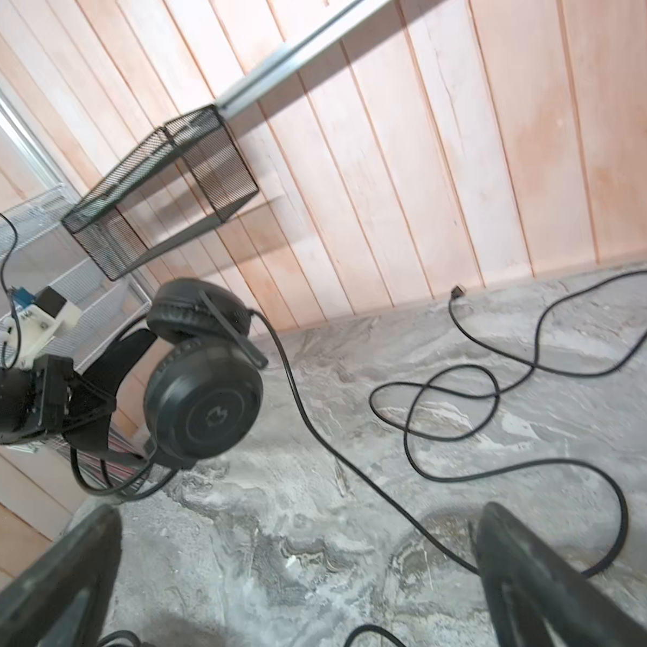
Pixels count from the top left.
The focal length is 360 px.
Q: lateral offset of the earcup at pixel [179, 317] from the end effector's fingertips.
1: right 9.7 cm 2: left 9.7 cm
2
If the gripper moves 12 cm in the direction it points, is it still short of the headphones at pixel [204, 392], or not?
1: No 2: Yes
2
The gripper must shift which way to line up with the headphones at pixel [204, 392], left or right?
1: left 2: right
1
Report the distance the earcup at pixel [179, 317] lies ahead of the fingertips along the gripper's heading.
1: 10.7 cm 2: 21.8 cm
2
